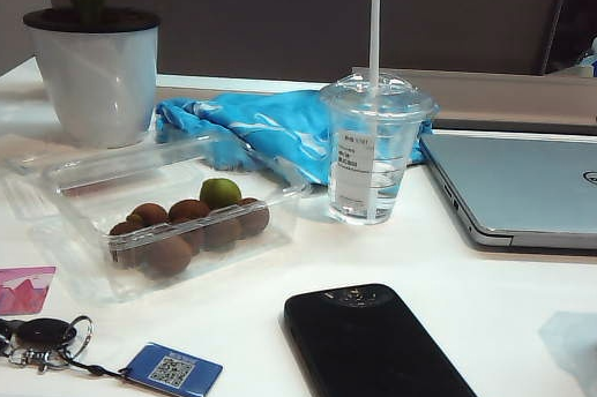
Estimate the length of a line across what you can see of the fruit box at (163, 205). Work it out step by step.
Physical size ~ 21.3 cm
Edge pixels: (70, 237), (292, 163)
Size in pixels = sqrt((292 - 70)**2 + (237 - 163)**2) = 234 px
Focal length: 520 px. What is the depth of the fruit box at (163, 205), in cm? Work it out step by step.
Depth = focal length * physical size / size in pixels = 520 * 21.3 / 234 = 47.3 cm
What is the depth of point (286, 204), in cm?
40.2
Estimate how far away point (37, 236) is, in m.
0.42
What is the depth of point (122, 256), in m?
0.33
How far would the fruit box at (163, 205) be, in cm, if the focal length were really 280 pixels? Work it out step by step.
Depth = focal length * physical size / size in pixels = 280 * 21.3 / 234 = 25.5 cm
